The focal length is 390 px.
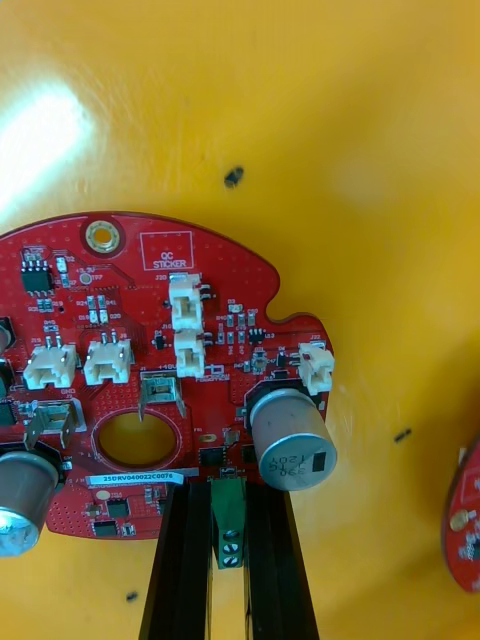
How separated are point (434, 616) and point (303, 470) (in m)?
0.11

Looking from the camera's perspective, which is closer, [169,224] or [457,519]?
[169,224]

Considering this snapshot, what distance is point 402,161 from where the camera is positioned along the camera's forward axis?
0.09m

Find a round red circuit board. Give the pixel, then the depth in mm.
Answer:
(150, 321), 83 mm

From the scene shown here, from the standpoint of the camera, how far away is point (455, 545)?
0.11m

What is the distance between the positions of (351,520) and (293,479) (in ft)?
0.17

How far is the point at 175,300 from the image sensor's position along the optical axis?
7.8cm

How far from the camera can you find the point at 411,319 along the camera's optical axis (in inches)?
4.02

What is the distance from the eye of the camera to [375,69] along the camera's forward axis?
0.271 ft

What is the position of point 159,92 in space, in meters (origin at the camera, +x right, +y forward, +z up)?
(-0.014, 0.079, 0.044)

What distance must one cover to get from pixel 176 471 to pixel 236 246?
58mm

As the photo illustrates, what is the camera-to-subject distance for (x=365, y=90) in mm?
84

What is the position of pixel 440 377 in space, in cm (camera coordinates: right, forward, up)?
(5.8, 10.9, -1.9)

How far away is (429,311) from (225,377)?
56 mm

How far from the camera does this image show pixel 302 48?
0.262ft

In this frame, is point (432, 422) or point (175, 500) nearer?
point (175, 500)

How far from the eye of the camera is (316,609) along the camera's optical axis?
132mm
